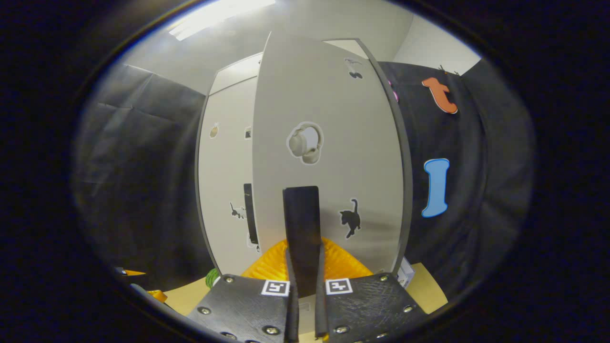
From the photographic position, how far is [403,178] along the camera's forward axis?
8.91 inches

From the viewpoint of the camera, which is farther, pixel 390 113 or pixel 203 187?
pixel 203 187

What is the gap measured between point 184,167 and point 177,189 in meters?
0.145

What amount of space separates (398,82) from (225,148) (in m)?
0.821

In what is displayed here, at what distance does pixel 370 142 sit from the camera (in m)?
0.226

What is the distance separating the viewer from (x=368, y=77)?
0.788ft

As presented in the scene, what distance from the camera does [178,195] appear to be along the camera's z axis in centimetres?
60.0

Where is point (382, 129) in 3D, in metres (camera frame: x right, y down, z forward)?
(0.138, -0.094, 0.238)

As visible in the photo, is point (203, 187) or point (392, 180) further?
point (203, 187)

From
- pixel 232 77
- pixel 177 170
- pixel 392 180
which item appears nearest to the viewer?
pixel 392 180

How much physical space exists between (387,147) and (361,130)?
0.199ft

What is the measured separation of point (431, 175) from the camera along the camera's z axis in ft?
1.554

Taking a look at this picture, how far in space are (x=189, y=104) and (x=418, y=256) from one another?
166.4 cm

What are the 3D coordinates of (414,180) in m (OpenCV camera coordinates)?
(0.441, 0.026, 0.508)

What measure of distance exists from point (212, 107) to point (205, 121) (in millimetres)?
55

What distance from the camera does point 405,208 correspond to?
21.6 centimetres

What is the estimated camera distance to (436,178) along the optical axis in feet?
1.516

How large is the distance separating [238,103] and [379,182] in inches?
15.25

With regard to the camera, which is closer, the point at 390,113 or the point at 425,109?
the point at 390,113

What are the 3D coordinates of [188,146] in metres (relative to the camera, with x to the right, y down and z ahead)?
(-0.687, -0.191, 0.683)

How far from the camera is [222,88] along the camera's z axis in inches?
14.08

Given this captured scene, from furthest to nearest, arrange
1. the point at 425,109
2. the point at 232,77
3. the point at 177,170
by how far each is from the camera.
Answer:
the point at 177,170
the point at 425,109
the point at 232,77

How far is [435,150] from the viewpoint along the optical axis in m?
0.459
